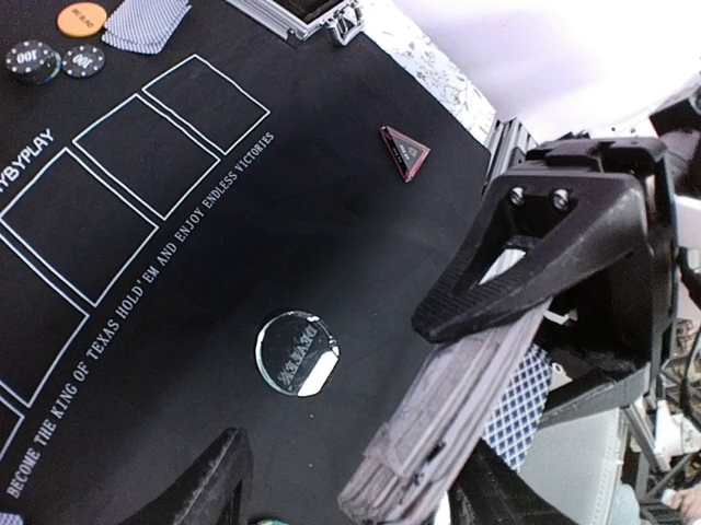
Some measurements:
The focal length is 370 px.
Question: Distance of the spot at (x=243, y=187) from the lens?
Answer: 28.0 centimetres.

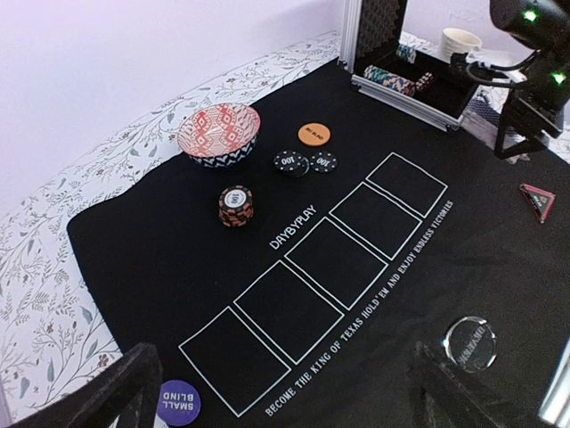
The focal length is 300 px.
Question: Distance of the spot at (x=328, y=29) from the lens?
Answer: 69.1 centimetres.

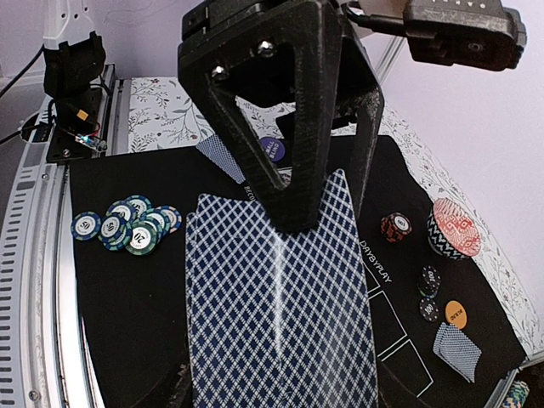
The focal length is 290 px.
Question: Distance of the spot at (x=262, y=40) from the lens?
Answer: 9.0 centimetres.

